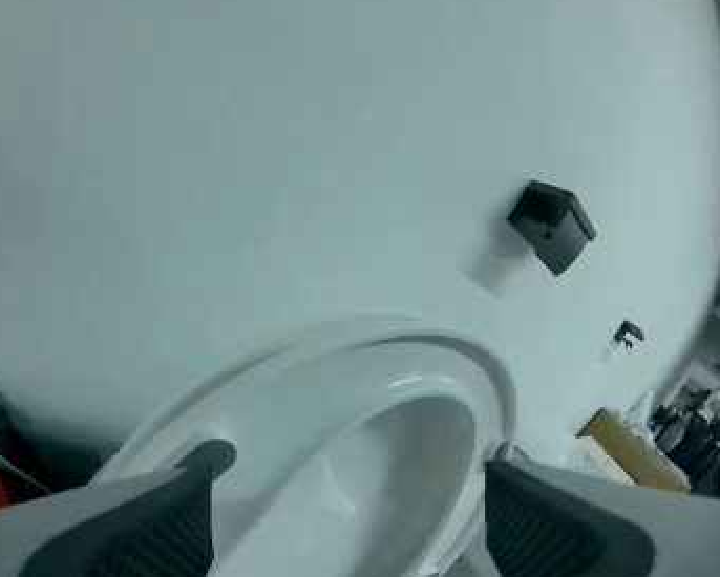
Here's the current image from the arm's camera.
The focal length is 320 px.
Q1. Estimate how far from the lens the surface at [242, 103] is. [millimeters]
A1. 356 millimeters

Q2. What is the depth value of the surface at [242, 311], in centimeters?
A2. 47.7 centimeters

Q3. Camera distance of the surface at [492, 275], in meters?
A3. 0.688 meters

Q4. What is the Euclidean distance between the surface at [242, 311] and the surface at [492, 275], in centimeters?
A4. 53.1 centimeters

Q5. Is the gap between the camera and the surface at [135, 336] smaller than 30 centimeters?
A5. No

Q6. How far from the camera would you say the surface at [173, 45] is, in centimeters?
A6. 29.2 centimeters

